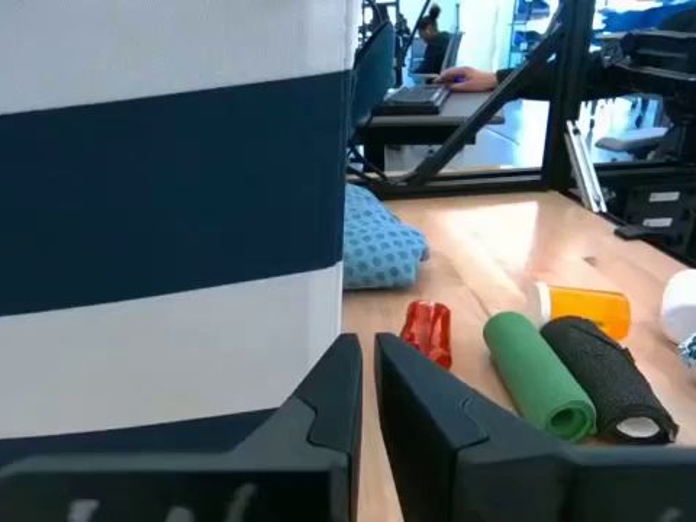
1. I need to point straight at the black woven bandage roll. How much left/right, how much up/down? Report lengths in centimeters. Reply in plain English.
Adjust 18.2 centimeters right and 12.8 centimeters down.
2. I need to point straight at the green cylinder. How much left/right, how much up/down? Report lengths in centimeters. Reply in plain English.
Adjust 12.8 centimeters right and 11.2 centimeters down.
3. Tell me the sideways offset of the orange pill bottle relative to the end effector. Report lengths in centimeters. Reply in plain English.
Roughly 17.5 centimeters right.
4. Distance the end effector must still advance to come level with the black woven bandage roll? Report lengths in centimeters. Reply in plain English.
About 13.7 centimeters, forward only.
